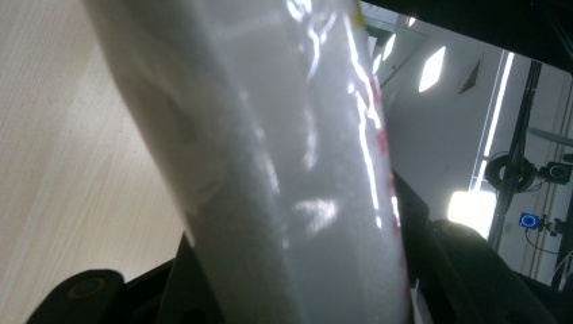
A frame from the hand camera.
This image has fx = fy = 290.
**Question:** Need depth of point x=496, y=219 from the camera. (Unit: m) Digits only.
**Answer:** 0.880

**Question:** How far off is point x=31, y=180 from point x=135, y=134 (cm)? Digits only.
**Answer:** 11.1

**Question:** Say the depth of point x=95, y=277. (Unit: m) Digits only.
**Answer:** 0.062

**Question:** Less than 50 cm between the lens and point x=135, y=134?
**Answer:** yes

